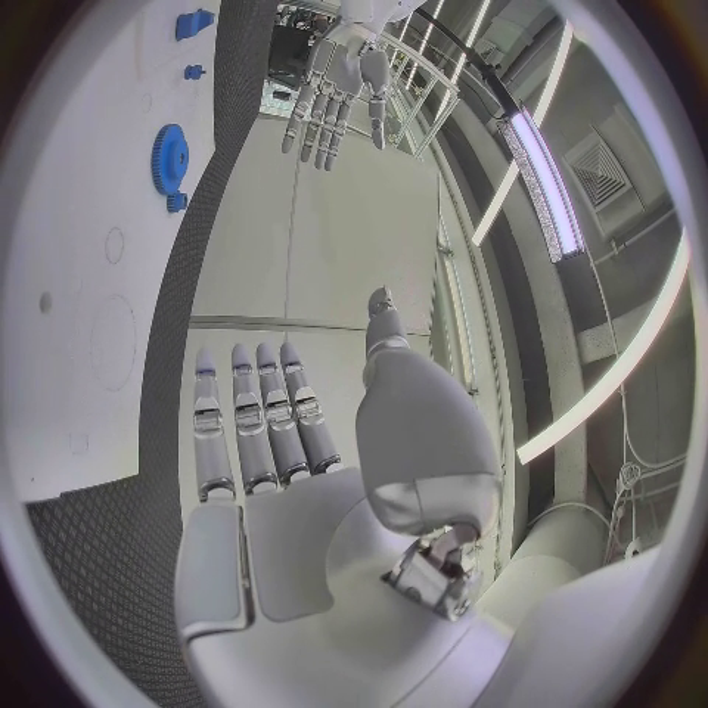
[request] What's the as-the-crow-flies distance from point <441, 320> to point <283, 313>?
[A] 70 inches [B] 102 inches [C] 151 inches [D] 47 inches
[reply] A
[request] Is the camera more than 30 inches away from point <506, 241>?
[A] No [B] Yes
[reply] B
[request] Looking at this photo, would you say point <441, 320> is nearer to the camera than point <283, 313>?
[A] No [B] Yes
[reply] A
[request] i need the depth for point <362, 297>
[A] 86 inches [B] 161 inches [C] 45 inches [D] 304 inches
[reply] C
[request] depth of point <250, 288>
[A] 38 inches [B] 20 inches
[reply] A
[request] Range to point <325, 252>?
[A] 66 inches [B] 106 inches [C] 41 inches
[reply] C
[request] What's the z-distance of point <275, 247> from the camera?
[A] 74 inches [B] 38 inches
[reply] B
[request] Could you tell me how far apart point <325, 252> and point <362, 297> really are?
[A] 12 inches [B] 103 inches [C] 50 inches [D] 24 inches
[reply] A
